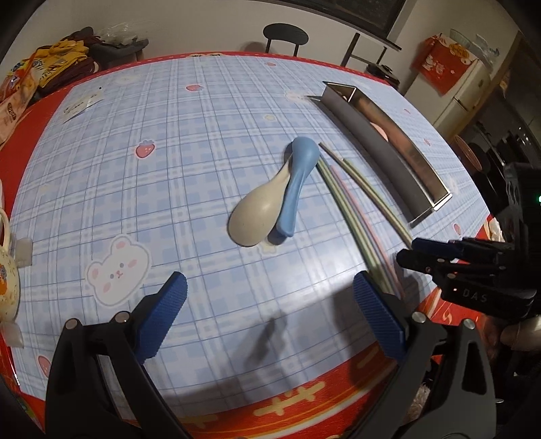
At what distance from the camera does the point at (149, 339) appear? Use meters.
about 0.064 m
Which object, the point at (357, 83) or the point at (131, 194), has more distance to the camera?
the point at (357, 83)
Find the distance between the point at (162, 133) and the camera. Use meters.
about 0.219 m
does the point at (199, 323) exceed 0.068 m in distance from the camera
yep
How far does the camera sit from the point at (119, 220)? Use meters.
about 0.157 m
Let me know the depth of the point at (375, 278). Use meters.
about 0.186 m
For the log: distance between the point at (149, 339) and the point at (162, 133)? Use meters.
about 0.234 m
